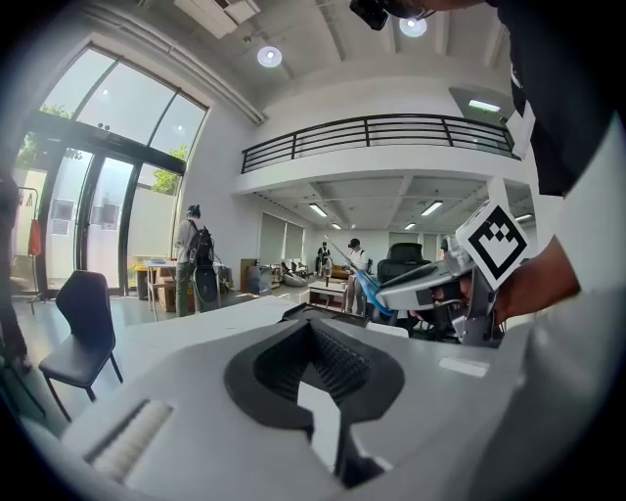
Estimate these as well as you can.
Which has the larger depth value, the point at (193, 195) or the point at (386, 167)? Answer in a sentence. Between the point at (193, 195) and the point at (386, 167), the greater distance from the camera belongs to the point at (193, 195).
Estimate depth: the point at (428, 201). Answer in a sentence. The camera's distance to the point at (428, 201) comes out to 10.5 ft.
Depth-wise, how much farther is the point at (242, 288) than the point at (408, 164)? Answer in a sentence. Along the optical axis, the point at (242, 288) lies beyond the point at (408, 164) by 6.7 ft.
